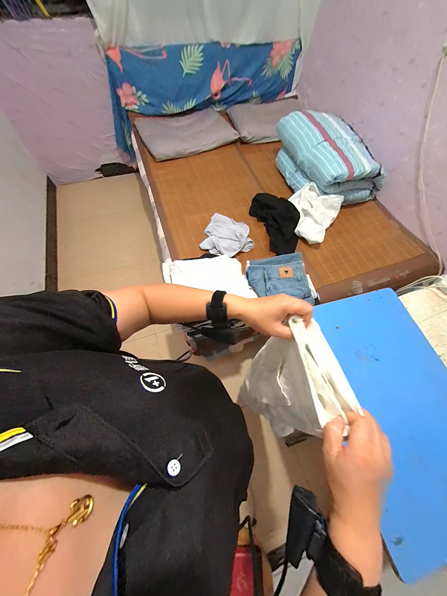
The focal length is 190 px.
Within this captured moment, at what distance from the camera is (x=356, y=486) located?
21.4cm

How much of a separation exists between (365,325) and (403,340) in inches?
4.82

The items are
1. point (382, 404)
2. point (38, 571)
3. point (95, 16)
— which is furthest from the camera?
point (95, 16)

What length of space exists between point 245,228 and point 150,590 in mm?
1212

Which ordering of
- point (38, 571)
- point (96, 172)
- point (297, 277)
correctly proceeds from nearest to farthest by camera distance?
1. point (38, 571)
2. point (297, 277)
3. point (96, 172)

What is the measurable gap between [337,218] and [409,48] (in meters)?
0.897

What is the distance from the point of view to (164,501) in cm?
14.4

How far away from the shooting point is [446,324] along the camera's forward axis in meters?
0.644

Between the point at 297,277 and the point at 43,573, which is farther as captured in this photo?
the point at 297,277

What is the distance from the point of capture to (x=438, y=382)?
56.3cm

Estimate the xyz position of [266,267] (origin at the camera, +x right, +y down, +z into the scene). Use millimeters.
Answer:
(190, -135, 858)

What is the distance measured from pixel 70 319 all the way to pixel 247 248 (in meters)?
1.026

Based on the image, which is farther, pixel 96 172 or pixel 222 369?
pixel 96 172

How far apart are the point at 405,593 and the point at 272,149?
2.364m

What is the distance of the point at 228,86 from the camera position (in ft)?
5.126

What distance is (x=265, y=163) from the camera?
1.490 meters

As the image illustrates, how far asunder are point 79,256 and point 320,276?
191.4 centimetres

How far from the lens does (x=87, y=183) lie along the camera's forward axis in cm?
200.4

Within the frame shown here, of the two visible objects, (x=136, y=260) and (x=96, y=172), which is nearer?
(x=136, y=260)

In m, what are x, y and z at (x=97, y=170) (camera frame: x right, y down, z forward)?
(-1.248, -1.258, 1.893)

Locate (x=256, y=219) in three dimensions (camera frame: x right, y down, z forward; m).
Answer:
(0.215, -0.509, 1.240)

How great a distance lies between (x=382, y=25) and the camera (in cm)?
109.4

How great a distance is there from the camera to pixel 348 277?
109.6 cm
